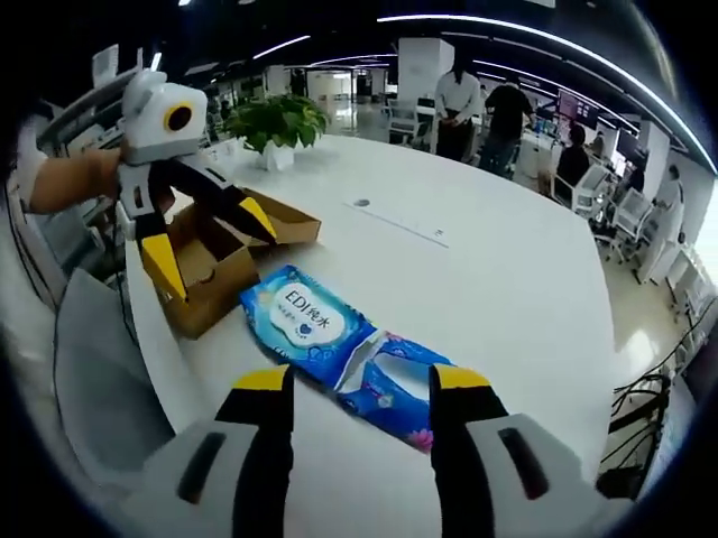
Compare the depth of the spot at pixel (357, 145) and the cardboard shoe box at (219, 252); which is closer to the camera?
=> the cardboard shoe box at (219, 252)
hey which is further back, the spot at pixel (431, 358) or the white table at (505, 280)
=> the white table at (505, 280)
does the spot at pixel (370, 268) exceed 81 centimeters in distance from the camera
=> no
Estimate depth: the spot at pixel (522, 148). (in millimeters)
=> 2008 millimeters
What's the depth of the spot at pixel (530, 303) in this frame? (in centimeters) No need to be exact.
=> 34 centimeters
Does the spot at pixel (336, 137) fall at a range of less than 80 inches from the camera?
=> yes
